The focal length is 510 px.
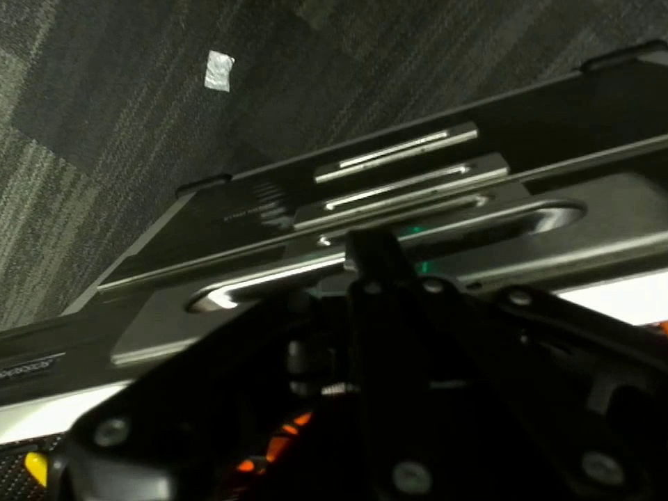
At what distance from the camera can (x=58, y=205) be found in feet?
3.786

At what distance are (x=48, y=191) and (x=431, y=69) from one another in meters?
0.887

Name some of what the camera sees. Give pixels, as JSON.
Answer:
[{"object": "drawer handle", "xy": [551, 216]}]

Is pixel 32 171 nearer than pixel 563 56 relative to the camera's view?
No

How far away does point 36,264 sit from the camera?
4.047 ft

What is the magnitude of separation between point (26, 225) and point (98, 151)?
0.291 m

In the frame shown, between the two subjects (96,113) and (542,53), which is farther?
(96,113)

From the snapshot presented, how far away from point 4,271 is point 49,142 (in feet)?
1.302

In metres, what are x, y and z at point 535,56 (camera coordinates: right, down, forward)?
(0.373, -0.360, 0.964)

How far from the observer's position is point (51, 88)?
3.387 ft

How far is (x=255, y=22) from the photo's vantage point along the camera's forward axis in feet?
3.137

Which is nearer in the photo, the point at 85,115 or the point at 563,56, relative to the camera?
the point at 563,56

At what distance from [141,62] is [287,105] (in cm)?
30.6

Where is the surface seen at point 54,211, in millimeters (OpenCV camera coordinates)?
(-660, -93, 1162)

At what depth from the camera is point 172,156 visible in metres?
1.084

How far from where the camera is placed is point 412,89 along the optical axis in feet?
3.286

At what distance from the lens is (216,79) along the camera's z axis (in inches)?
39.65

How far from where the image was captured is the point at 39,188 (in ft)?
3.731
